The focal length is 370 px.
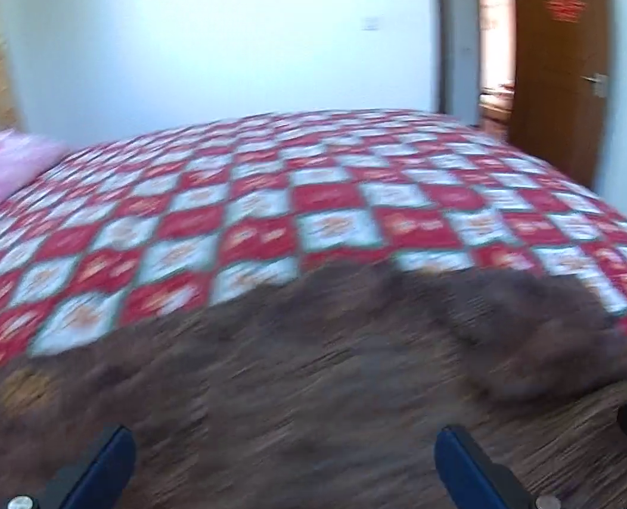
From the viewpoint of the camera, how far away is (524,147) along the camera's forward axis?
239.5cm

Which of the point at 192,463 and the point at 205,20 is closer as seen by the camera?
the point at 192,463

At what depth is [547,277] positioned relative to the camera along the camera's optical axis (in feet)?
1.063

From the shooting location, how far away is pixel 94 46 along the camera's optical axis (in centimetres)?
160.6

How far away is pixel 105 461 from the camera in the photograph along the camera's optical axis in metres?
0.068

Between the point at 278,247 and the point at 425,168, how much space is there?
0.384 m

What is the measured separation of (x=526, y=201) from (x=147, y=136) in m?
1.177

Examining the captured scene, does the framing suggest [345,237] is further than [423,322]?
Yes

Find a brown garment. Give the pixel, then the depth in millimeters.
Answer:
(294,424), 191 millimeters

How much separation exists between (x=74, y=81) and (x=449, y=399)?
2.388 meters

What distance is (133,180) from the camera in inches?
26.54

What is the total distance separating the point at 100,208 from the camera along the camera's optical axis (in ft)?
1.787

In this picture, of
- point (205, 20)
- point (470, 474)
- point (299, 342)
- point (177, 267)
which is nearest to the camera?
point (470, 474)

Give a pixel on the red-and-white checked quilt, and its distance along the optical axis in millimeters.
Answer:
[264, 196], 516 millimeters

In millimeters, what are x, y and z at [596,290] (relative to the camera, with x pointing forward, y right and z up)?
(317, 318, -21)

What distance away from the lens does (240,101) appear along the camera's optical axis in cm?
200.6

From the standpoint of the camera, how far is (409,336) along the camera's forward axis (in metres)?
0.250

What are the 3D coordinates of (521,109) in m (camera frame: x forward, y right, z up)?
(2.330, 1.585, 1.182)

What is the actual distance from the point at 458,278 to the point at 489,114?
4560 mm
